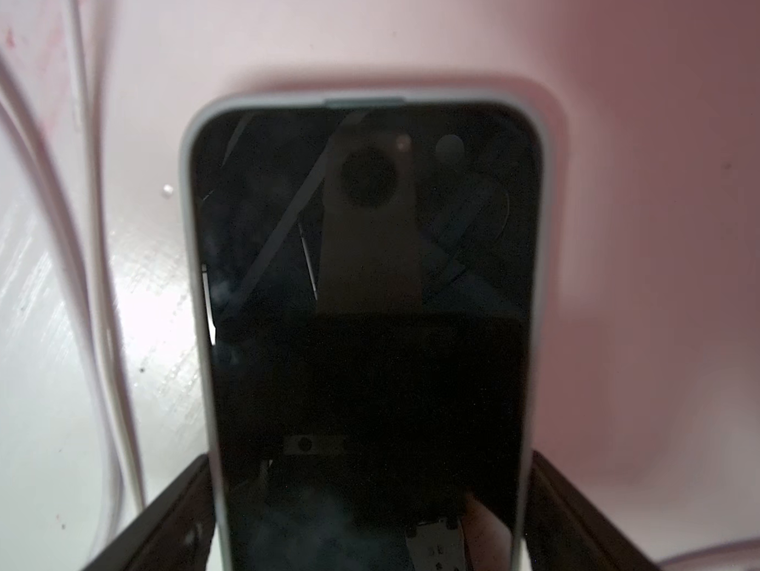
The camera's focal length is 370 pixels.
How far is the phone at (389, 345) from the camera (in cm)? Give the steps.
Actual size ~ 7.6 cm
Edge pixels: (198, 345), (532, 345)
Size in the image = 532 - 198 = 334 px
Depth = focal length * actual size / size in the image = 370 * 7.6 / 334 = 8.4 cm
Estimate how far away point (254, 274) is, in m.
0.08
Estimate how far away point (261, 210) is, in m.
0.08
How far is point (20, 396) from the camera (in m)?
0.09
